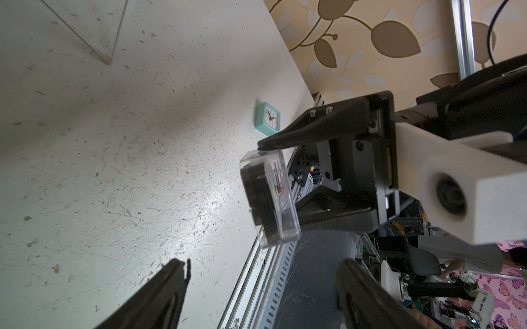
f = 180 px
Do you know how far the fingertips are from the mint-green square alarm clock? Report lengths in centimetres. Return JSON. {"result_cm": 37.5}
